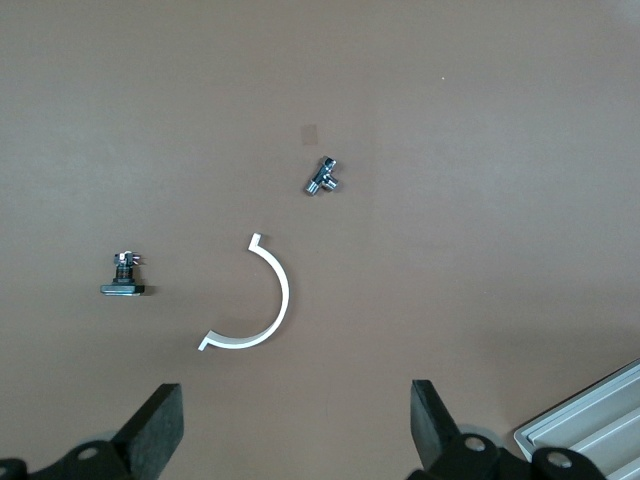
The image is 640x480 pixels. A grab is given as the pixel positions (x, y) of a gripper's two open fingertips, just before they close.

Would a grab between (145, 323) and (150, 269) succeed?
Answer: No

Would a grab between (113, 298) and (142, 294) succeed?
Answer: No

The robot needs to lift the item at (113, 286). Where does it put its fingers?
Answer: [[119, 298], [129, 247]]

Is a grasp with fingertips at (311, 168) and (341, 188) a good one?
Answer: Yes

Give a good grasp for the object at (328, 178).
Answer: [[310, 168], [342, 189]]

